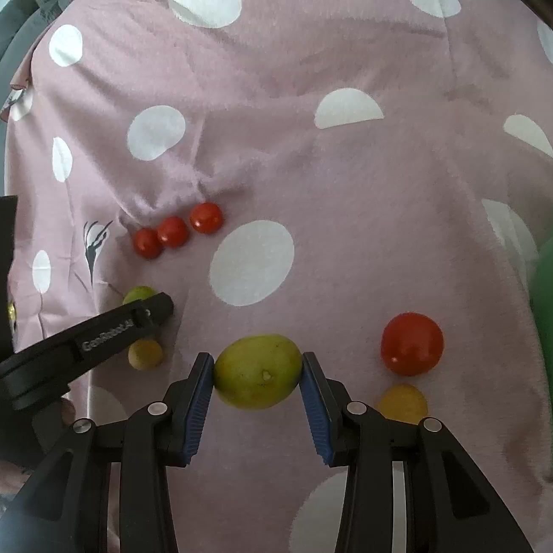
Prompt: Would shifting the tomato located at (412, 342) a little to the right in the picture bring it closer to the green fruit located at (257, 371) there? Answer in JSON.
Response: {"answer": "no"}

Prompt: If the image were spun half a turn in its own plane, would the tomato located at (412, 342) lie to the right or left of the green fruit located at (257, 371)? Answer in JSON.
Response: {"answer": "left"}

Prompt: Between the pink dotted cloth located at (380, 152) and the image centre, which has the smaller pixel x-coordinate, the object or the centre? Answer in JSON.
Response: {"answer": "the centre"}

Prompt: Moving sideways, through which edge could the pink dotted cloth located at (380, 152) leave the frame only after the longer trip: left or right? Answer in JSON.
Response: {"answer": "left"}

